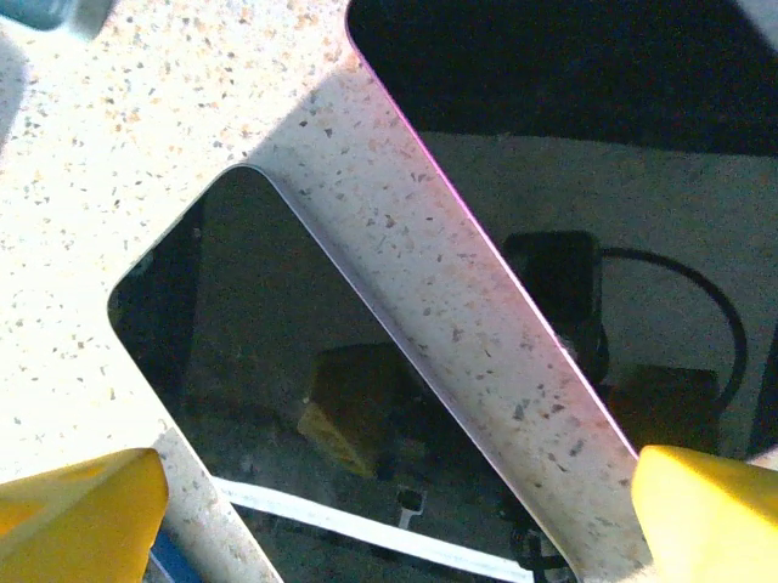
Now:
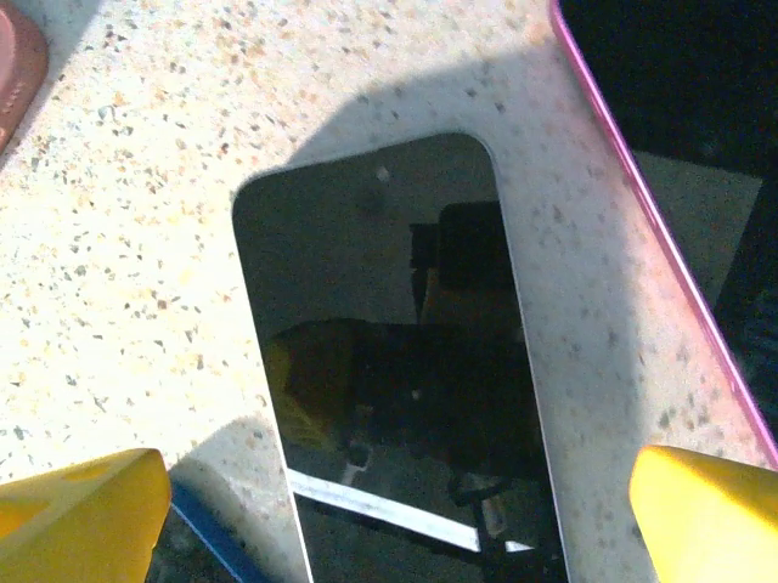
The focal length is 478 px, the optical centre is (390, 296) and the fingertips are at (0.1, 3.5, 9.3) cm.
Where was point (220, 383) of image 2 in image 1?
[130, 409]
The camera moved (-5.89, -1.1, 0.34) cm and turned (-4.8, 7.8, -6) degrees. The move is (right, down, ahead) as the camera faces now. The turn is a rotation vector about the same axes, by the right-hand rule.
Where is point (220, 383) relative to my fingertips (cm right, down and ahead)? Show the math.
Same point in image 1: (130, 409)
Lens distortion: small
With the camera's turn undone = (130, 409) rotated by (4.8, -7.8, 6) degrees = (34, 342)
Disparity in x = 34 − 220 = -186 px
Pixels from centre = 34 − 390 = -356 px
Depth = (focal length × move right − pixels from centre × move ahead) / disparity = (478 × (-5.89) − (-356) × 0.34) / (-186) = (-2815.42 − (-121.04)) / (-186) = -2694.38 / (-186) = 14.5 cm
Right of the camera = (x − centre x) × depth / focal length = (220 − 390) × 14.5 / 478 = -5.2 cm
Down from the camera = (y − centre y) × depth / focal length = (383 − 296) × 14.5 / 478 = 2.6 cm
Offset = (right, down, depth) − fingertips = (-5.2, 2.6, 14.5) − (0.1, 3.5, 9.3) = (-5.3, -0.9, 5.2) cm
Between the fingers? no
